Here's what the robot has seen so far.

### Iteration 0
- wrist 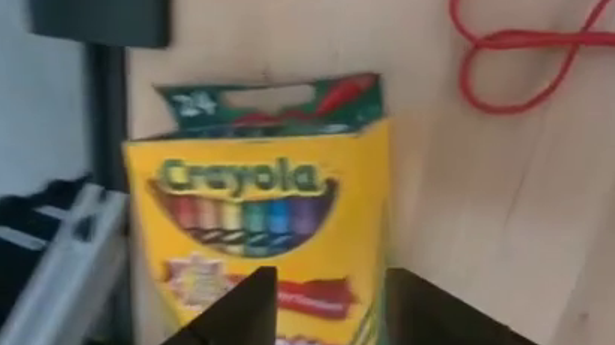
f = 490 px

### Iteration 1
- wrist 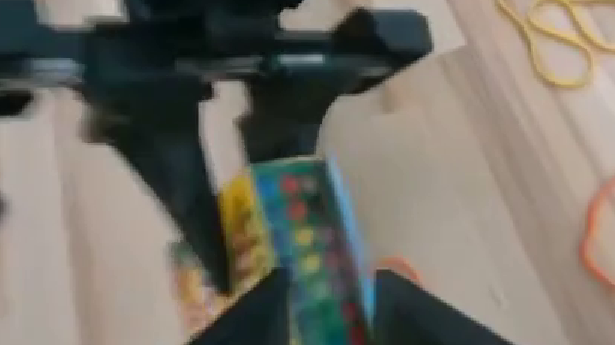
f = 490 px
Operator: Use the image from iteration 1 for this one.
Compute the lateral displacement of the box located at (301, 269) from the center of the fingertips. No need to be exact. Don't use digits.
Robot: Left: eight millimetres
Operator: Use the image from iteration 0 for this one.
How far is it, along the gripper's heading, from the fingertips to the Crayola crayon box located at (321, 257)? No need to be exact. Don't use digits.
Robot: Twenty-three millimetres
